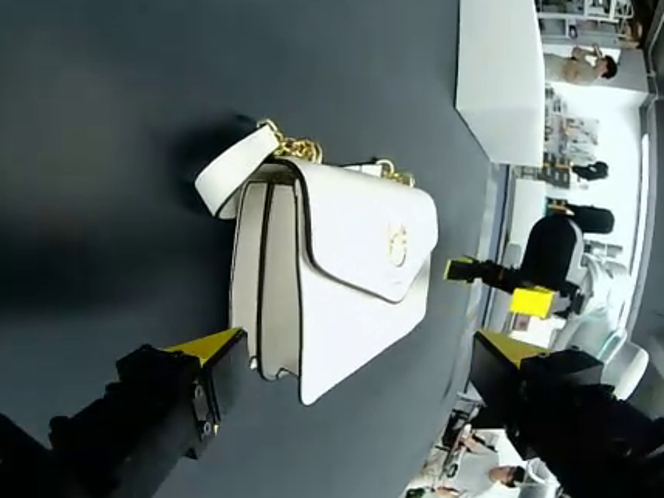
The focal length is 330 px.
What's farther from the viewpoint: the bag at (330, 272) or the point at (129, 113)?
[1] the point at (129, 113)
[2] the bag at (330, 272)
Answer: [2]
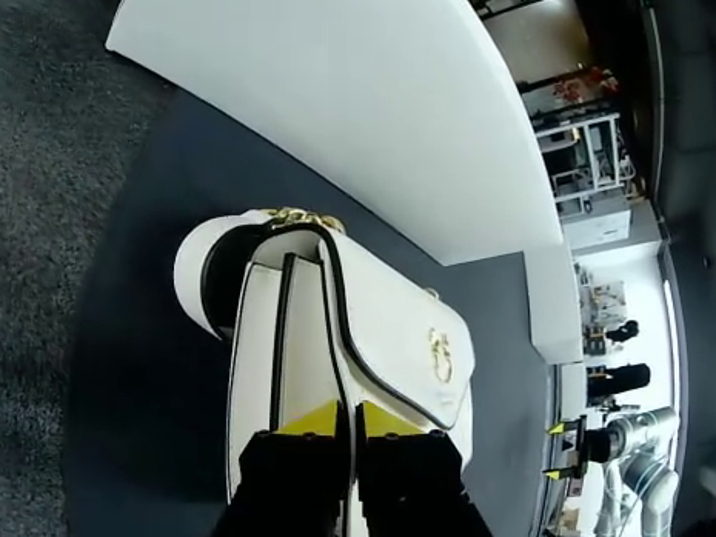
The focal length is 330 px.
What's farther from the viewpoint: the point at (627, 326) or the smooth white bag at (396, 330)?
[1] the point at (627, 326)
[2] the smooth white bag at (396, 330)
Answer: [1]
